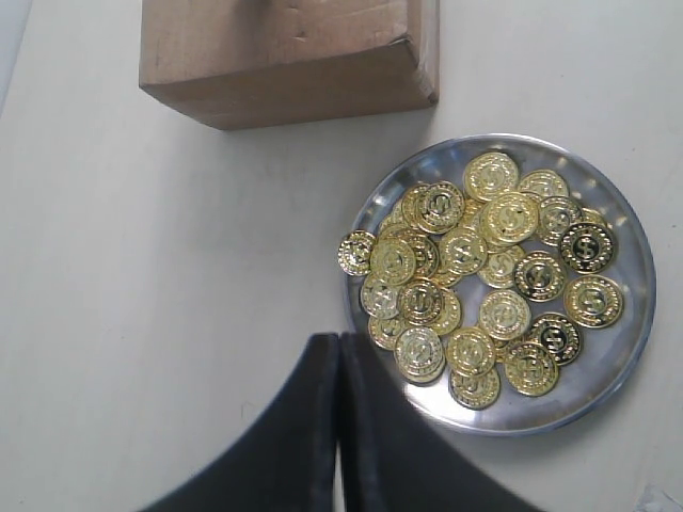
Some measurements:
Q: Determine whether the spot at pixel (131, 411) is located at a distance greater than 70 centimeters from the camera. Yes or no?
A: No.
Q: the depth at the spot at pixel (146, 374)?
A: 46.8 centimeters.
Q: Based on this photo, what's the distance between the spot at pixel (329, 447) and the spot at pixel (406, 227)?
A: 31.5 centimeters.
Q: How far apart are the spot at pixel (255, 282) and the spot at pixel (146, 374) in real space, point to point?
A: 13.5 centimeters.
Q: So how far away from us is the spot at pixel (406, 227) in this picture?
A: 38.4 centimeters.
